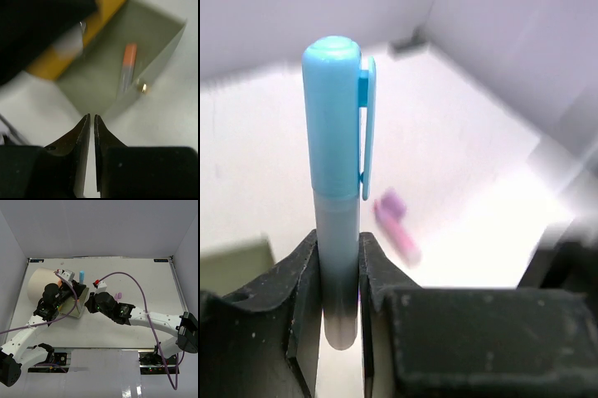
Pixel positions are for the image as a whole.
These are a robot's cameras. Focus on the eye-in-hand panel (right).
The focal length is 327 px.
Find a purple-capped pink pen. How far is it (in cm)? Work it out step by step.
Pixel: (394, 224)
Opposite edges: (381, 197), (420, 260)
Size in the image = sqrt((420 - 381)**2 + (260 - 197)**2) = 74 px
True size ~ 10.6 cm
Distance from the camera = focal length * true size / size in the image = 327 * 10.6 / 74 = 46.8 cm
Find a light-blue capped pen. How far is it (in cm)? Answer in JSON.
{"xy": [336, 125], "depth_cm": 8.5}
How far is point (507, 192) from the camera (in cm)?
54.1
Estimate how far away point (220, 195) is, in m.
0.436
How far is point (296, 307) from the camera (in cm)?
8.9
